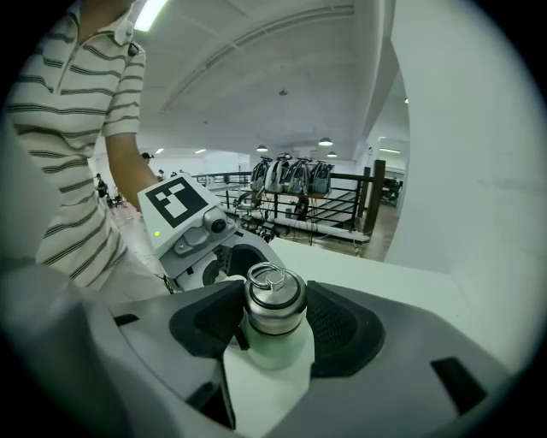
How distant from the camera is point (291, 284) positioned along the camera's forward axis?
0.317ft

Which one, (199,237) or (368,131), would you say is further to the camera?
(368,131)

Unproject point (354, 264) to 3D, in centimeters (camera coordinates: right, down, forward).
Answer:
(21.6, 12.3, 30.6)

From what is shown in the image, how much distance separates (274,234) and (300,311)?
3.588ft

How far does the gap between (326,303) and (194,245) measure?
13.1 centimetres

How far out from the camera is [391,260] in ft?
2.197

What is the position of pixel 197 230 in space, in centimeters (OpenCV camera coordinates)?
(-8.7, 1.3, 13.2)

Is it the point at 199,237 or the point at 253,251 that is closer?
the point at 199,237

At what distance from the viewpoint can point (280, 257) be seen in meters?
0.337

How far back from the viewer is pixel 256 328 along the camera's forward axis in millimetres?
89

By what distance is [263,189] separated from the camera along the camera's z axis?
5.510 feet

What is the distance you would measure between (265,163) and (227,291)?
5.882 feet

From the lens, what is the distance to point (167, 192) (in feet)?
0.378

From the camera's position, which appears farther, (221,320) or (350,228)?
(350,228)

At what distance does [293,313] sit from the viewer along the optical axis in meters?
0.095

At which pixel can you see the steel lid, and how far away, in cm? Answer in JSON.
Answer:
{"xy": [274, 299], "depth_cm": 9.8}

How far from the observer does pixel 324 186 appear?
166.9cm

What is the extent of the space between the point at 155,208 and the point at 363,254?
2151 millimetres
